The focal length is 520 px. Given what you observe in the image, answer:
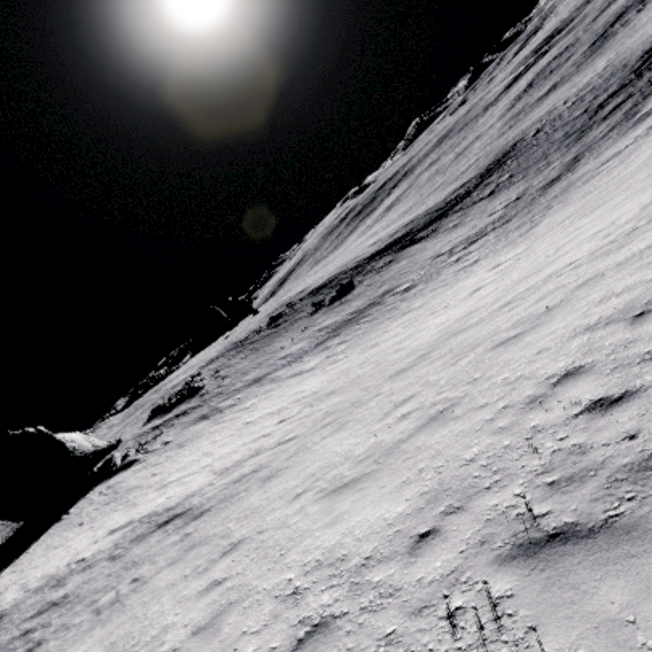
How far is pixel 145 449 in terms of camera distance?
29985mm

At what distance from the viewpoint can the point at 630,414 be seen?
5.39 metres

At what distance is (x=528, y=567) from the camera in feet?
14.3

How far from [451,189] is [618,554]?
5220 cm

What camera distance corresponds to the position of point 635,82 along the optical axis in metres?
34.9

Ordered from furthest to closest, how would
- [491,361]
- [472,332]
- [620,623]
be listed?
[472,332], [491,361], [620,623]

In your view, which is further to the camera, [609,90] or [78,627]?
[609,90]

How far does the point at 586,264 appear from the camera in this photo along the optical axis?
37.3ft

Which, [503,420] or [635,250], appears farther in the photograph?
[635,250]

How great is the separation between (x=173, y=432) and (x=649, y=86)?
35272mm

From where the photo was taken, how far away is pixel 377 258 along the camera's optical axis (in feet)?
157

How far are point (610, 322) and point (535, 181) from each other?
101ft

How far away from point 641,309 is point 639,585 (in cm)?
462

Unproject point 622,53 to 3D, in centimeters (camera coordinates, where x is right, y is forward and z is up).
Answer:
(2420, 4348, 2262)

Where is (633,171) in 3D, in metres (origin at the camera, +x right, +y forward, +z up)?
(11.53, 20.41, 5.96)

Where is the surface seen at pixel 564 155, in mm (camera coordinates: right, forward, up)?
(15415, 34711, 11324)

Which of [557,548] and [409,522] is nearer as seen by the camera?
[557,548]

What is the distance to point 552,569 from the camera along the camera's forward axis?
13.8ft

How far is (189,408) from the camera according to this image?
35212 mm

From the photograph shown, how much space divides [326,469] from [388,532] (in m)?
3.76

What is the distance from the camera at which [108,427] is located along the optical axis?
5473 cm

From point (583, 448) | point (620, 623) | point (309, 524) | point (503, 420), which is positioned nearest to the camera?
point (620, 623)

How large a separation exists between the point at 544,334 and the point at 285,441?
8.08m
